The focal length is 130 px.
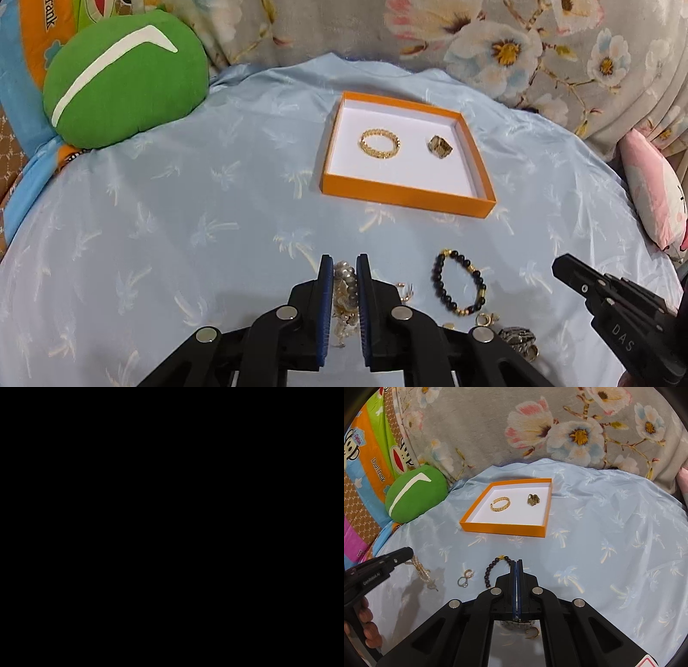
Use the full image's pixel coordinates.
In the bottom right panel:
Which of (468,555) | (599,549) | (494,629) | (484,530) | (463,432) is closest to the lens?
(494,629)

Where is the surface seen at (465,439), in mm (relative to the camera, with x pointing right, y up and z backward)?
(-206, 370, -409)

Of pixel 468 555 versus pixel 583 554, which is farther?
pixel 468 555

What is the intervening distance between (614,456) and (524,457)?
0.354 metres

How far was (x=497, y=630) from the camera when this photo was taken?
0.143 metres

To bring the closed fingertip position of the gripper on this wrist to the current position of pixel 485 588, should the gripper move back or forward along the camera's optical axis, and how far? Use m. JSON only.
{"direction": "forward", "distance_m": 0.069}

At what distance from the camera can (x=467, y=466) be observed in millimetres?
524

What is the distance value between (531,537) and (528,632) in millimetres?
177

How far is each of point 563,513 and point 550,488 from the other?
3.01 inches

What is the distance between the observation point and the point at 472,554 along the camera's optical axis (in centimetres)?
26.0

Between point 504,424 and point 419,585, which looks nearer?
point 419,585

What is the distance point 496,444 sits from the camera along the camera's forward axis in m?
0.423

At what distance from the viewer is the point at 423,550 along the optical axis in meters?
0.293

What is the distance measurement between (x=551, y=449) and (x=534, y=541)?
36.0 centimetres

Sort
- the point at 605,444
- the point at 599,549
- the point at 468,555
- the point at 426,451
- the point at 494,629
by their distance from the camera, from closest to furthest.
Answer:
the point at 494,629 < the point at 599,549 < the point at 468,555 < the point at 605,444 < the point at 426,451

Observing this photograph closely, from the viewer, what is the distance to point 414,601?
7.15 inches

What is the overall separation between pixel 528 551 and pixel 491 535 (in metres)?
0.096

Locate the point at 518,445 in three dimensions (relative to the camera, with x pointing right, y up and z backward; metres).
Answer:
(0.006, 0.317, -0.415)

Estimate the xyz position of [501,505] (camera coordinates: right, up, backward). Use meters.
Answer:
(-0.044, 0.075, -0.374)

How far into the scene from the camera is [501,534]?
11.31 inches

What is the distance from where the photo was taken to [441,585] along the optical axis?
21.0 cm

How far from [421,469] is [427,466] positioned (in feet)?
0.119

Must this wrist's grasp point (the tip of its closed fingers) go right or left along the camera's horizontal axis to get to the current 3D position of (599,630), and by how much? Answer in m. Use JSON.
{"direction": "right", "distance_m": 0.041}

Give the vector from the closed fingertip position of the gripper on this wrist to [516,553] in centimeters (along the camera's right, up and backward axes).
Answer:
(-0.2, -0.3, -11.5)

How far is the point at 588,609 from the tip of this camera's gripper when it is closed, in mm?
82

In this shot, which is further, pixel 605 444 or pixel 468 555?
pixel 605 444

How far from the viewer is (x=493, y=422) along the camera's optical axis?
346 millimetres
